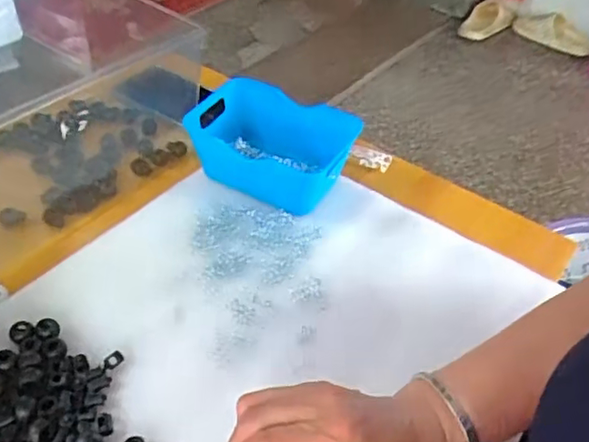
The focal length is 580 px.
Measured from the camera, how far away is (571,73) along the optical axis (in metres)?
1.788

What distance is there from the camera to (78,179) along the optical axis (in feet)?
1.891

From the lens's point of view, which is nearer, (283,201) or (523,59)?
(283,201)

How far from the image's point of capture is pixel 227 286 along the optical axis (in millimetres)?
481

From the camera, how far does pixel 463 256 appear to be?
53.3 cm

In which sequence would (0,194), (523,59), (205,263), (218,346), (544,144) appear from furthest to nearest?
(523,59) > (544,144) > (0,194) > (205,263) > (218,346)

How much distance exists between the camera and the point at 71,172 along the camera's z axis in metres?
0.584

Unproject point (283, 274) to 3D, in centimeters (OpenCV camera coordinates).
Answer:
(-1.0, 4.6, 49.9)

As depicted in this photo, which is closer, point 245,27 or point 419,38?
point 245,27

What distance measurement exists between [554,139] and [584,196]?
0.733ft

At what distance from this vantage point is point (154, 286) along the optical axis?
477 mm

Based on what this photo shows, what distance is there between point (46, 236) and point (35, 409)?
0.184m

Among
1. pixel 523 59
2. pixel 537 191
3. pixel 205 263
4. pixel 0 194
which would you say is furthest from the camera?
pixel 523 59

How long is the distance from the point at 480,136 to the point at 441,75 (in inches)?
10.24

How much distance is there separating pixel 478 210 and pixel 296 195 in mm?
190

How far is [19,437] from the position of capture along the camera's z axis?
1.230ft

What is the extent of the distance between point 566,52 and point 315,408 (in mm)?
1862

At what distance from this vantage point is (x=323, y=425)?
305mm

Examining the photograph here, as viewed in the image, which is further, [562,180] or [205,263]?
[562,180]

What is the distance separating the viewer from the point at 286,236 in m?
0.530

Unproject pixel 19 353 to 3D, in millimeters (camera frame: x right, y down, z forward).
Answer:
(-202, 97, 419)

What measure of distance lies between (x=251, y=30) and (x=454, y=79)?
0.597m

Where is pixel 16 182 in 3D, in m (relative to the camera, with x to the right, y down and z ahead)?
(-0.280, -0.039, 0.577)
